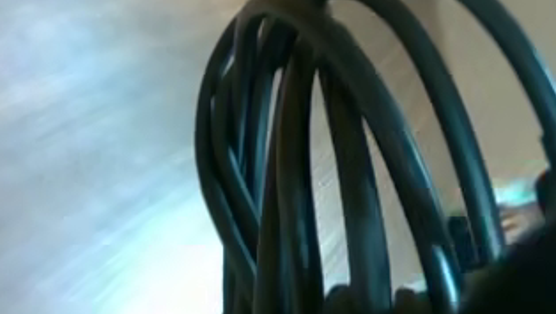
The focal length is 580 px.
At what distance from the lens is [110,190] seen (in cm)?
35.9

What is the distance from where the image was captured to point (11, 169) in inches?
12.26

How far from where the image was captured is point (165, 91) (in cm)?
38.9

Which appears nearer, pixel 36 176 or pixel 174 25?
pixel 36 176

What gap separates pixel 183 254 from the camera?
40.8cm

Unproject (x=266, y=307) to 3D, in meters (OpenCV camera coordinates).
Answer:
(-0.001, 0.025, 0.100)

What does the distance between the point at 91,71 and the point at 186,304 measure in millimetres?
169

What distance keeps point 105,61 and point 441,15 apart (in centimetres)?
59.4

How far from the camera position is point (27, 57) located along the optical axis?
31.5 cm

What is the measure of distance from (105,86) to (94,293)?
118mm

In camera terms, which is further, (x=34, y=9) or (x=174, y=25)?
(x=174, y=25)

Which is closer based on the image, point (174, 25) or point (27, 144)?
point (27, 144)

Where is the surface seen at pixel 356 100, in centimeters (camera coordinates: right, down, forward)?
(1.4, -1.0, 9.8)

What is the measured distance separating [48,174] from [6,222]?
3.1 cm

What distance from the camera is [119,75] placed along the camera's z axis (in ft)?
1.184

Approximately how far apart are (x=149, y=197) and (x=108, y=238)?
36mm

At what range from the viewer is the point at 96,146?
1.147 feet

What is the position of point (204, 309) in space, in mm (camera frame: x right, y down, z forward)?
(-49, 106, 426)

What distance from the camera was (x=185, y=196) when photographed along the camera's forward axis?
16.05 inches

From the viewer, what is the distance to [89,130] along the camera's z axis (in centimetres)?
34.6

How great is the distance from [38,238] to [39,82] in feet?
0.265
